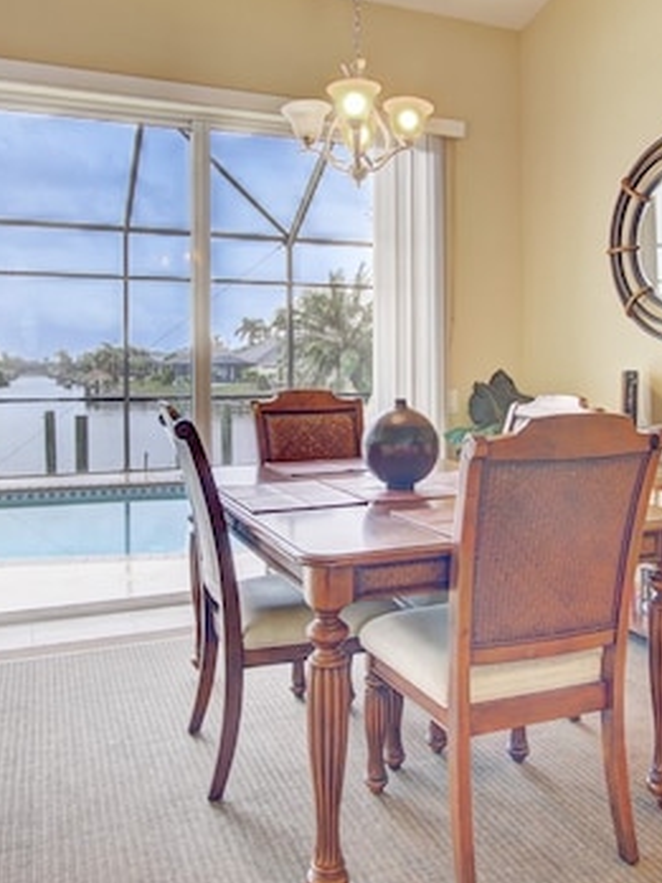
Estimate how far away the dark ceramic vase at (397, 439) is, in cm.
236.3
